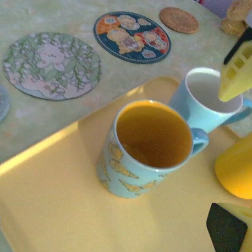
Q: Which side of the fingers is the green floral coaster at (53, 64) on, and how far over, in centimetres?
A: Estimate: 9.5 cm left.
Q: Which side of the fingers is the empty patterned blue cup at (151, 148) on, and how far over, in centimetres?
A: Estimate: 6.8 cm right.
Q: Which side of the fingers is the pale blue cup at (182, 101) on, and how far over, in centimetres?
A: Estimate: 10.8 cm right.
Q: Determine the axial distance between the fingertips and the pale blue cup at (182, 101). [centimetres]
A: Roughly 21.0 cm ahead of the tips.
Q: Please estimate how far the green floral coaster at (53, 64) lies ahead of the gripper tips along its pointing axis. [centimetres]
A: Looks like 34.2 cm.
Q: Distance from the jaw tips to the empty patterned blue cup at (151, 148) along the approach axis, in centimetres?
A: Something like 18.4 cm.
